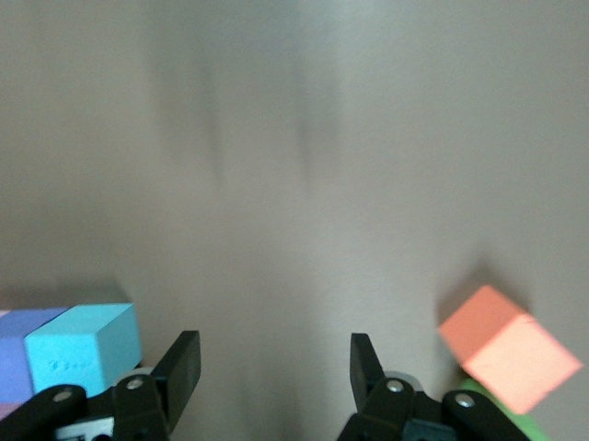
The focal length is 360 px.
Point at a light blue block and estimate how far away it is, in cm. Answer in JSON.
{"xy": [88, 346], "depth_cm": 28.2}
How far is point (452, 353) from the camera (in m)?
0.329
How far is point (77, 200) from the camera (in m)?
0.322
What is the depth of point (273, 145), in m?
0.304
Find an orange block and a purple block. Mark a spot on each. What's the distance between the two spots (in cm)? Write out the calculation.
Orange block: pixel (495, 340), depth ~ 26.2 cm
Purple block: pixel (21, 322), depth ~ 31.8 cm
Offset across the image ~ 39.5 cm
Depth offset = 31.8 - 26.2 = 5.6 cm
Total distance = sqrt(offset across the image**2 + depth offset**2) = sqrt(39.5**2 + 5.6**2) = 39.9 cm
